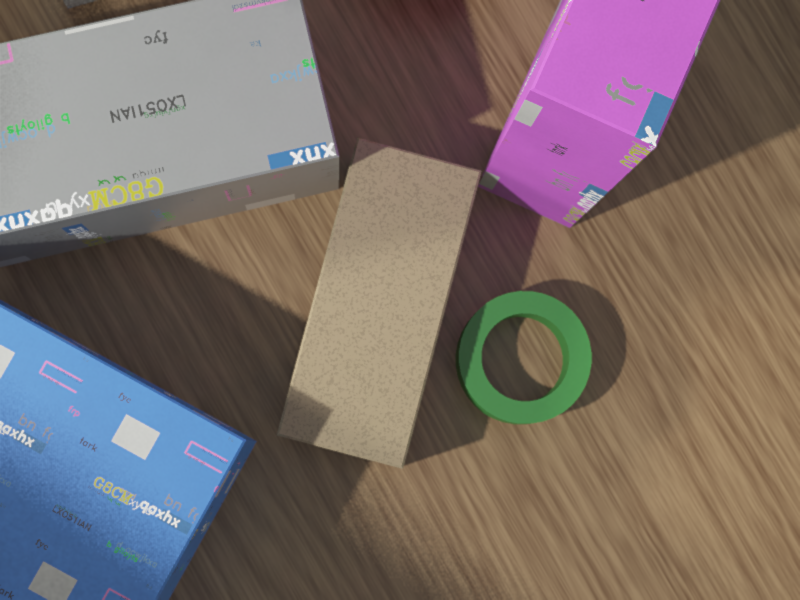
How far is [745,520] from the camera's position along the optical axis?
0.657 meters

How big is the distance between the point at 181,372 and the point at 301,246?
6.4 cm

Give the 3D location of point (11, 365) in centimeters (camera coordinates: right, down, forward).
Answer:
(-12.5, 2.1, 57.2)

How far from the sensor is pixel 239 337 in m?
0.656

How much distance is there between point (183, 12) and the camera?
1.934 ft

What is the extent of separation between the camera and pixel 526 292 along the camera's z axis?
2.107ft

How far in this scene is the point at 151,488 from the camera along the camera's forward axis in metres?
0.571

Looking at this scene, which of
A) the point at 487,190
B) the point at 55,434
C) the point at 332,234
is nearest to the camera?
the point at 55,434

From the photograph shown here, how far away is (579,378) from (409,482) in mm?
74

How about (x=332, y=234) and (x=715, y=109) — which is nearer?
(x=332, y=234)

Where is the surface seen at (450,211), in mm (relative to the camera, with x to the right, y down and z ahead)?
(18, -31, 621)

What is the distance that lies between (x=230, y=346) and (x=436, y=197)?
0.098m

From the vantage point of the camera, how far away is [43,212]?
582 mm

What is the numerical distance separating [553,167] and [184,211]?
13.7 centimetres

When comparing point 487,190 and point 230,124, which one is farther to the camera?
point 487,190

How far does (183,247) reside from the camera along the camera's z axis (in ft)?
2.159

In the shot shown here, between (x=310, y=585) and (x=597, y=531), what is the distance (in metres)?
0.108

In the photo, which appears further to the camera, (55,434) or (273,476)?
(273,476)

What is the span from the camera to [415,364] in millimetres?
616

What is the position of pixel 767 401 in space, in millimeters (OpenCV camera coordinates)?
(137, 38, 661)

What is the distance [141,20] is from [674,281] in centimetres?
22.0

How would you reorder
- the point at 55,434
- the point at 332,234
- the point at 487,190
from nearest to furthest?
1. the point at 55,434
2. the point at 332,234
3. the point at 487,190

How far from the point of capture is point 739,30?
0.673m
